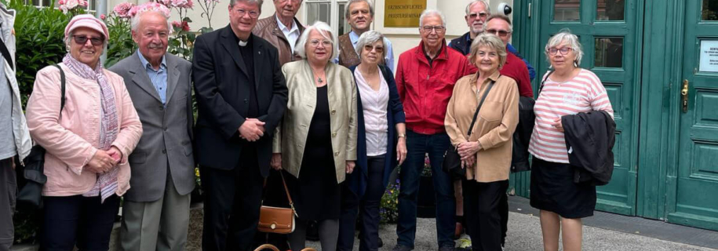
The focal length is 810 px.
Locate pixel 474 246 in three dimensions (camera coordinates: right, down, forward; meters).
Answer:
(0.83, 0.87, 5.76)

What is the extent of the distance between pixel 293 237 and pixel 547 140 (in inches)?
72.5

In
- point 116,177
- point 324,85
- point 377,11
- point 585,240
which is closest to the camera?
point 116,177

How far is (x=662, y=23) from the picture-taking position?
277 inches

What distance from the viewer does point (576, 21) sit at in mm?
7591

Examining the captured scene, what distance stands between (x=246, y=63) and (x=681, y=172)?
420 centimetres

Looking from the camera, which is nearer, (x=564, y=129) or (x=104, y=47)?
(x=104, y=47)

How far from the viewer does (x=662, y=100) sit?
280 inches

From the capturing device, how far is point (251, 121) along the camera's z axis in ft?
15.7

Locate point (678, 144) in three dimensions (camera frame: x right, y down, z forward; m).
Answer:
(2.80, 0.17, 7.07)

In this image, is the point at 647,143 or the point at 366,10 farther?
the point at 647,143

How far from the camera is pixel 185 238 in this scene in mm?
4944

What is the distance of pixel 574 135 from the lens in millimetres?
5209

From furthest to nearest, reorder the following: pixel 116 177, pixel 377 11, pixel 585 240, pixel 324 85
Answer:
pixel 377 11 > pixel 585 240 > pixel 324 85 > pixel 116 177

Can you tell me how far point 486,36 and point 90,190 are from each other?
278cm

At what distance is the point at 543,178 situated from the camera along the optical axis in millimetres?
5551

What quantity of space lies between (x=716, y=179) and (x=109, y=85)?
5.15m

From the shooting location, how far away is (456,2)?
7.91 meters

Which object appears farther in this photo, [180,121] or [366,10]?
[366,10]

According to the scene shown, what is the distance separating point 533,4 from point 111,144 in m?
4.85

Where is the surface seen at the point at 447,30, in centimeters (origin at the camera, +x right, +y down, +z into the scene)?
(87, -93, 789)

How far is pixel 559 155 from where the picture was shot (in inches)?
213

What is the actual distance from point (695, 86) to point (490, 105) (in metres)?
2.51
